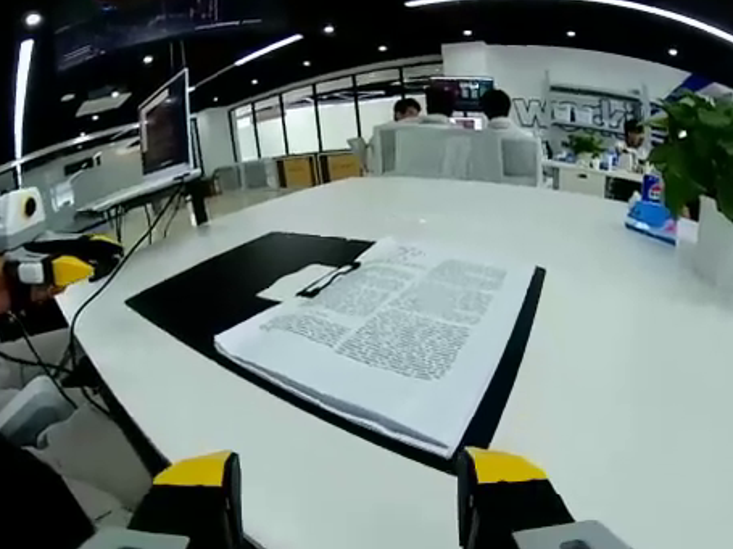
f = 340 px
Q1. Measured from the camera, is the point at 408,57 farther than the point at 554,110?
A1. Yes.

Q2. Can you estimate how far the point at 342,533 is from the point at 337,295, in inches? No need to be exact.
A2. 9 in or so.

Q3. Estimate depth: the point at 218,324. Measure in inches. No need to be exact.
A3. It's about 13 in away.

Q4. please estimate depth for the point at 364,90
Measure in inches. No need to be exact.
A4. Roughly 210 in from the viewpoint.

Q5. Estimate depth: the point at 342,533. Measure in inches. No need to be exact.
A5. That's 5 in.

